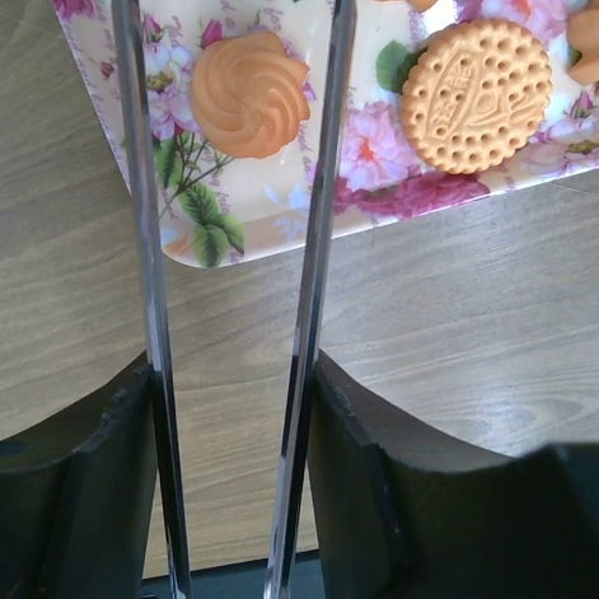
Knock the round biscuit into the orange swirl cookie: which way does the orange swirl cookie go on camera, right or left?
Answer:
Left.
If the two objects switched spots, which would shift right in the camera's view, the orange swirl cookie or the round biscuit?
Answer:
The orange swirl cookie.
